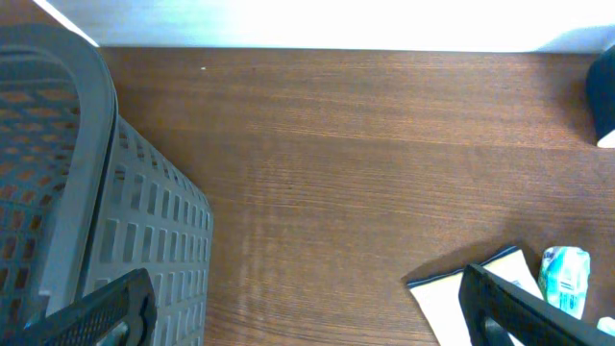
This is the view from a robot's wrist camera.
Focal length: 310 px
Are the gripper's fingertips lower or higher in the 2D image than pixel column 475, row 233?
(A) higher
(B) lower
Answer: B
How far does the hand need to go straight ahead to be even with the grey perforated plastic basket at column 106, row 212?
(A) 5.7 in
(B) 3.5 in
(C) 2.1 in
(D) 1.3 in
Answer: B
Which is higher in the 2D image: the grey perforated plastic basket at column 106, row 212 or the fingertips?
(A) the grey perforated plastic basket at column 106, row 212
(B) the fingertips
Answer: A
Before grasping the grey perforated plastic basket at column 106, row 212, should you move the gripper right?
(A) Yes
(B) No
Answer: B
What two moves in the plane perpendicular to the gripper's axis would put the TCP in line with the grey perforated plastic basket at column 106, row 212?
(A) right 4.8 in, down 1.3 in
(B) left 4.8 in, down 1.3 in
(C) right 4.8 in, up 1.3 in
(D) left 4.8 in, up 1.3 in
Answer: B
